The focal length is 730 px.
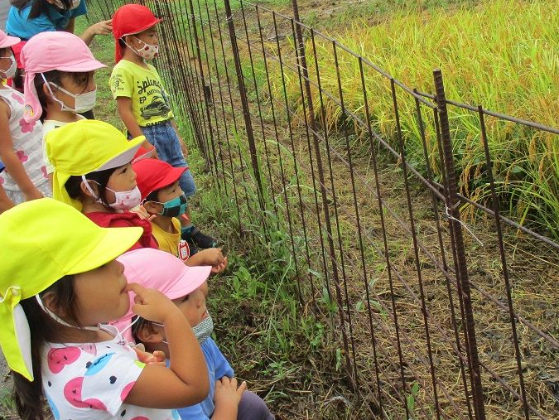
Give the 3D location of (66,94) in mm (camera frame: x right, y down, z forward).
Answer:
(-828, -450, 2884)

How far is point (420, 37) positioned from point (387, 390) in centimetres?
363

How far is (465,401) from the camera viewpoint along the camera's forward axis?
2.49m

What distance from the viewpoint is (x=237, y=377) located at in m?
2.92

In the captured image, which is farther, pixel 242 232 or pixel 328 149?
pixel 242 232

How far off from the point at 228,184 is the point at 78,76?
1.82m

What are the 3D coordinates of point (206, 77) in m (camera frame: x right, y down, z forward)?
(-0.76, -1.38, 7.61)

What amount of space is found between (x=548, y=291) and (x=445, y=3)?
644 centimetres

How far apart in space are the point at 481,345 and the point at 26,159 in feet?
6.55

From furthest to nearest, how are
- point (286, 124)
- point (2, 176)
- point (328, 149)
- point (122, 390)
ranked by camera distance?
point (286, 124)
point (2, 176)
point (328, 149)
point (122, 390)

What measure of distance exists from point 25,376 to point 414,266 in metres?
2.26

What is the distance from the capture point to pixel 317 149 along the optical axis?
2.38m

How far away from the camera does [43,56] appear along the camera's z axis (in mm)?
2833

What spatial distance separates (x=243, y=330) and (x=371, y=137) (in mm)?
1545

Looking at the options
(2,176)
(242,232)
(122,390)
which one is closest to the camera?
(122,390)

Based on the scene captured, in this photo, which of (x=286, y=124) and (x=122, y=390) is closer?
(x=122, y=390)

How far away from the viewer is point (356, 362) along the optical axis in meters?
2.73

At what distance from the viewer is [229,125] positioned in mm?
5817

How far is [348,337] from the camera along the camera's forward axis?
9.23ft

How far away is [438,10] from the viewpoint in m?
8.04

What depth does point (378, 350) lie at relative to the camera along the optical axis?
2.78 meters

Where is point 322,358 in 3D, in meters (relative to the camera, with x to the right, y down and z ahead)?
(0.17, 0.58, 2.87)

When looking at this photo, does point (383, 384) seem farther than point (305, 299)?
No
